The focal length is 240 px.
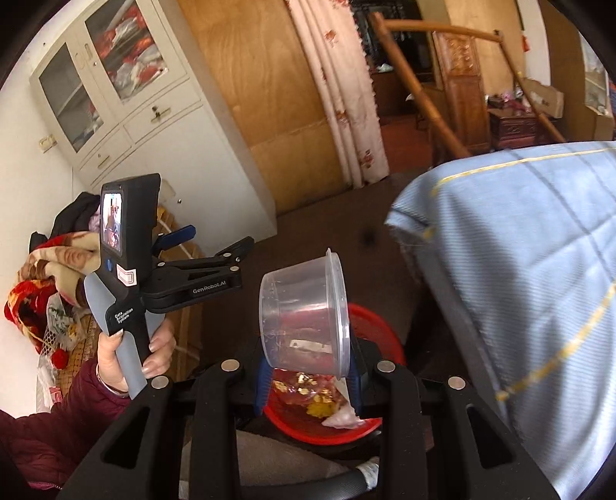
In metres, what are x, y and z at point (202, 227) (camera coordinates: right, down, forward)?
(-0.598, -0.196, 1.221)

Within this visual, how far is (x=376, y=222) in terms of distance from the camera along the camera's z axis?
127.9cm

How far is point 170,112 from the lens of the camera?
2.416 ft

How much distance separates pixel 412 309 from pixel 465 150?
2.229 ft

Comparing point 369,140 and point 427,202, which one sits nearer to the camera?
point 427,202

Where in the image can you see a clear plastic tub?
(304, 312)

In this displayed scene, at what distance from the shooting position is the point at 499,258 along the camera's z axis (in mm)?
114

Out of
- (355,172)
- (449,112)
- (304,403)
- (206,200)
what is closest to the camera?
(304,403)

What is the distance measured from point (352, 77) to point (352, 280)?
1170mm

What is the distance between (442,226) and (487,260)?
4.7 cm

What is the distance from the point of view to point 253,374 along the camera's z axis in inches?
3.05

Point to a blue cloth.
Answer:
(520, 239)

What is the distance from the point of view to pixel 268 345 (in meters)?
0.091

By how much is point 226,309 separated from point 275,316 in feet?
3.793

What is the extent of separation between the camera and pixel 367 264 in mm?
1110

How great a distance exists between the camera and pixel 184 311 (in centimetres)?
99.8

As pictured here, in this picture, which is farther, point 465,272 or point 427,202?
point 427,202

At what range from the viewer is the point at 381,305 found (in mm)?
953

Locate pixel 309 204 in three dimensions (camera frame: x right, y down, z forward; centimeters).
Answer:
(0.1, -37.9, 153.5)

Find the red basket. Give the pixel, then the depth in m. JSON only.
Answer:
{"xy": [370, 319], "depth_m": 0.330}
